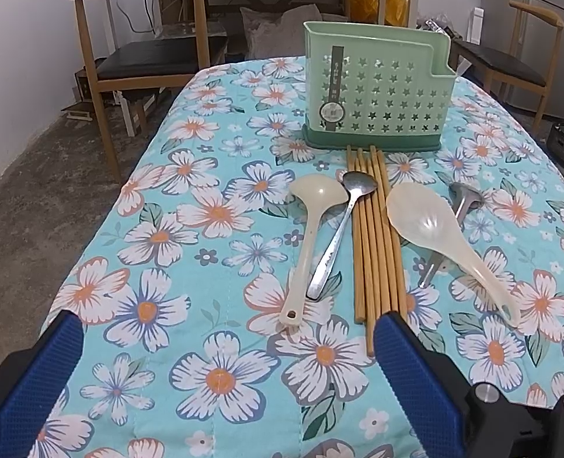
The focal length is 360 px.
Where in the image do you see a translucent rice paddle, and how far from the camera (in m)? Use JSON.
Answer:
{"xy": [452, 245], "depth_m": 0.283}

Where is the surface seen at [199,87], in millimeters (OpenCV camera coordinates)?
(-128, -229, 536)

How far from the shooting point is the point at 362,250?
290mm

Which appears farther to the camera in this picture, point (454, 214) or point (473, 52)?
point (473, 52)

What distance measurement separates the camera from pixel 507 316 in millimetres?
238

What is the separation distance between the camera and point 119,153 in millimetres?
1287

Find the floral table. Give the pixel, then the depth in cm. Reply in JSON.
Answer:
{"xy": [224, 374], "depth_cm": 21.0}

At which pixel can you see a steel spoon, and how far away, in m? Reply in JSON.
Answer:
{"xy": [328, 262], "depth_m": 0.283}

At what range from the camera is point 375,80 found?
1.166ft

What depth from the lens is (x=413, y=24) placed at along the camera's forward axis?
1.02 m

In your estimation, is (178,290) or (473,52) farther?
(473,52)

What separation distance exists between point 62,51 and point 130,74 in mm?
1019

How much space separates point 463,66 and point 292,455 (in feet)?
8.07

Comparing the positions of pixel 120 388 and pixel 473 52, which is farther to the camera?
pixel 473 52

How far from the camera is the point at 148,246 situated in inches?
11.14

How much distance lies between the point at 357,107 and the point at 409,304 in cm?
22.8

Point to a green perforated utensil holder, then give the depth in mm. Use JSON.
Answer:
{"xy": [377, 88], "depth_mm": 364}

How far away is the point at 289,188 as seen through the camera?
324mm

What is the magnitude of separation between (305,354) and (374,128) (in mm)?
279

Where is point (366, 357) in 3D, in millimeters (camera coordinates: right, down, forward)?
(57, 83, 220)

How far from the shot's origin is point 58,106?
59.54 inches
